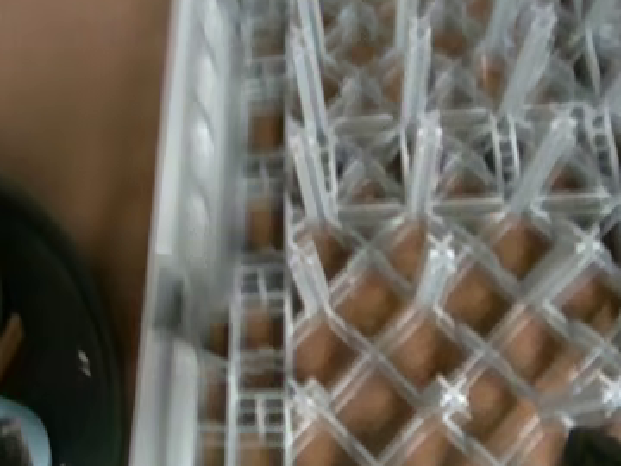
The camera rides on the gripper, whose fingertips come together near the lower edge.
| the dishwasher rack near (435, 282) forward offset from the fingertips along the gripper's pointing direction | 0.148 meters |
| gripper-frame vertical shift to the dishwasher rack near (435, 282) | 0.047 meters down |
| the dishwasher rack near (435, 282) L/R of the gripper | right |
